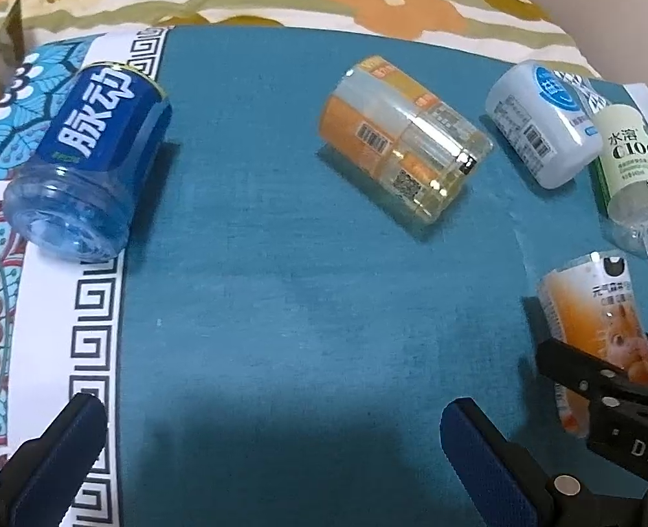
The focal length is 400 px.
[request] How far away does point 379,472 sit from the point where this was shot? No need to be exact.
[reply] Approx. 7 inches.
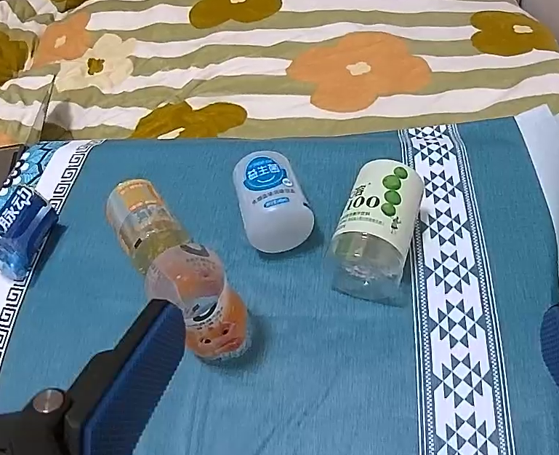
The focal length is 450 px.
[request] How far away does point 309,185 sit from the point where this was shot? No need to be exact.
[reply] Approx. 18 inches.
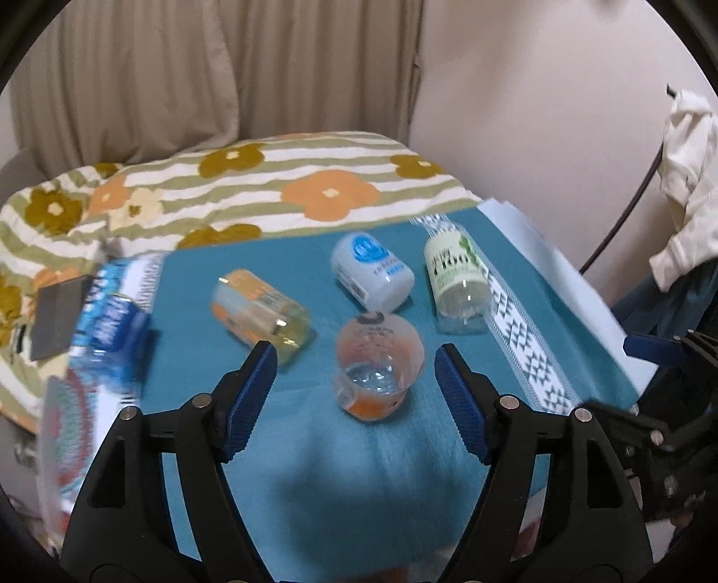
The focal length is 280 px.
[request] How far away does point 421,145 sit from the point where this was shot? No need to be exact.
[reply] Approx. 51 inches.
